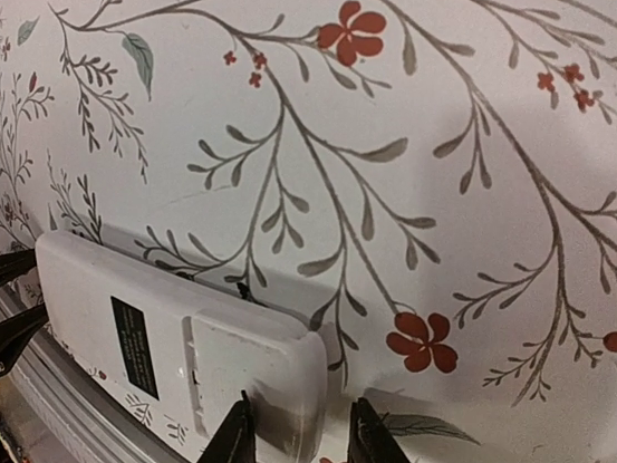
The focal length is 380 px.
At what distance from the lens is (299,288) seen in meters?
0.099

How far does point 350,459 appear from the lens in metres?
0.095

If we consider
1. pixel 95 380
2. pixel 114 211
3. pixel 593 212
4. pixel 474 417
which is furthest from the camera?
pixel 95 380

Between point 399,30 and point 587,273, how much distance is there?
2.56 inches

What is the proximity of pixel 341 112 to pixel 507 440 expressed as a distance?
0.309ft

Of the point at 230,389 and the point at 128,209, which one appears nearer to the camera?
the point at 230,389

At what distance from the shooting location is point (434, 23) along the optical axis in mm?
68

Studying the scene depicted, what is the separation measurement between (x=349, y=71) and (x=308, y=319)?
6.3cm

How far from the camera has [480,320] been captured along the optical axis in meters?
0.079

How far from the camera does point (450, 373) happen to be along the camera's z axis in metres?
0.085

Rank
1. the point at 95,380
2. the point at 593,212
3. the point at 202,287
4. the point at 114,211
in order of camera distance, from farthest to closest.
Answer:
1. the point at 95,380
2. the point at 114,211
3. the point at 202,287
4. the point at 593,212

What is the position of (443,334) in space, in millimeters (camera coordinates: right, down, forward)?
(32, 24, 84)

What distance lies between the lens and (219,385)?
97mm

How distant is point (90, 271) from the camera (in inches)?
4.56

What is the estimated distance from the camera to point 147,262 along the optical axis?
12.7cm

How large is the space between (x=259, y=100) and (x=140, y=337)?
0.080m

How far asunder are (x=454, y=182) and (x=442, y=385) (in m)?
0.051

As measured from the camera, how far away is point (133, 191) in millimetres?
122

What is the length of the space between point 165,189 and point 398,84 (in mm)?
77

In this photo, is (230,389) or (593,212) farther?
(230,389)

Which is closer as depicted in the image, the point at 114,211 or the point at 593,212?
the point at 593,212

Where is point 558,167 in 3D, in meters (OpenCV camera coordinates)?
(0.050, -0.012, 0.064)

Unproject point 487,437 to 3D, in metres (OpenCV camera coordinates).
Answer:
(0.048, 0.055, 0.085)
